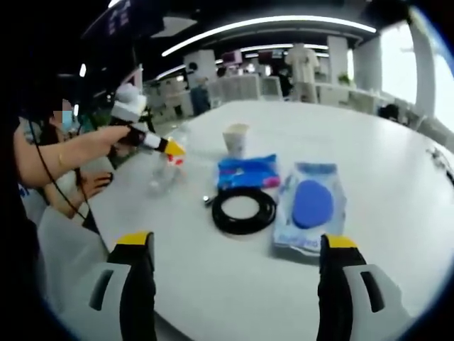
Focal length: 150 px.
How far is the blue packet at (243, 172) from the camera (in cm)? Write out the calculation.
Real span ≈ 12.5 cm
Edge pixels: (218, 175), (276, 170)
Span in pixels = sqrt((276 - 218)^2 + (175 - 170)^2) = 58 px
Distance = focal length * real span / span in pixels = 150 * 12.5 / 58 = 32.3 cm
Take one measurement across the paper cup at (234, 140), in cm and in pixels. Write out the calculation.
Real span ≈ 5.7 cm
Edge pixels: (223, 138), (245, 142)
Span in pixels = sqrt((245 - 223)^2 + (142 - 138)^2) = 22 px
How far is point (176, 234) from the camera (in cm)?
23.5
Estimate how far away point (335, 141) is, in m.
0.41
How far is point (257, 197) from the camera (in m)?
0.28
